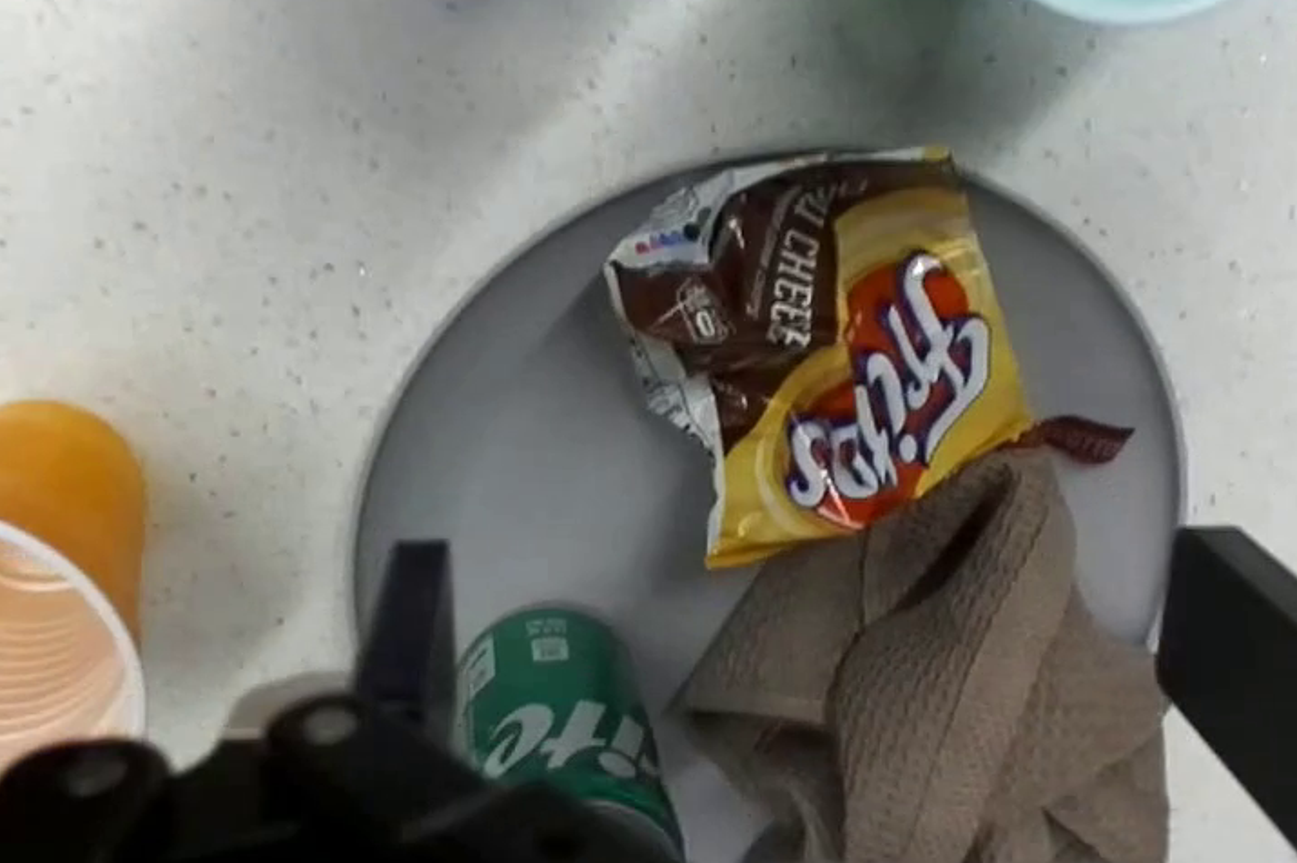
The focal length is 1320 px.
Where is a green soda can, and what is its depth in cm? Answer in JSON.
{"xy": [568, 717], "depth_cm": 35.0}
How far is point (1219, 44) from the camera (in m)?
0.39
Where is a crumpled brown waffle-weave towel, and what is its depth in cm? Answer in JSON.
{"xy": [964, 686], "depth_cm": 36.3}
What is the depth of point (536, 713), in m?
0.35
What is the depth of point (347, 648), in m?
0.41
